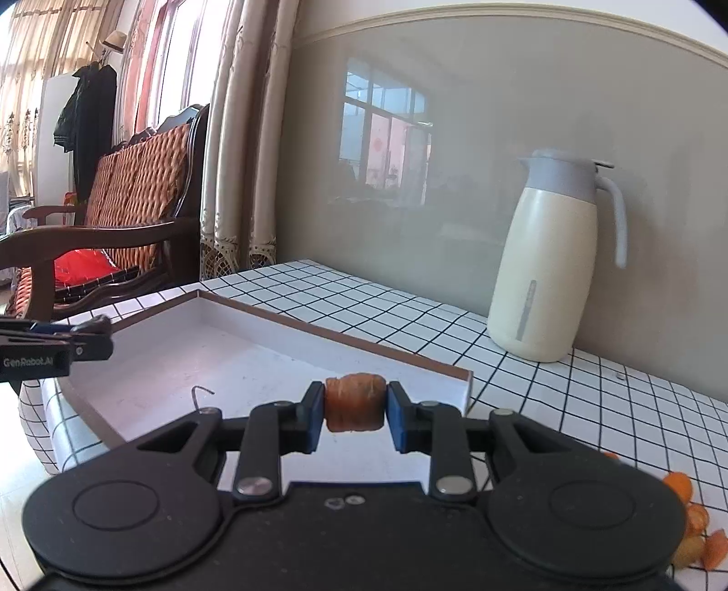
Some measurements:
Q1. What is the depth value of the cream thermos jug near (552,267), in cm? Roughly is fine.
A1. It's roughly 36 centimeters from the lens.

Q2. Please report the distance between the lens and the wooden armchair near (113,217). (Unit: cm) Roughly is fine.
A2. It's 114 centimeters away.

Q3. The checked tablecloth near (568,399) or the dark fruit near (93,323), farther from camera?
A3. Probably the checked tablecloth.

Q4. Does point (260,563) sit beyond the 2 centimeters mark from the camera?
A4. yes

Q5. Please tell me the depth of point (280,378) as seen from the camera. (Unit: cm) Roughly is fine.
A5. About 32 centimeters.

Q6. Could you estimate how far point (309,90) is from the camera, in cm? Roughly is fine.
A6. Estimated at 66 centimeters.

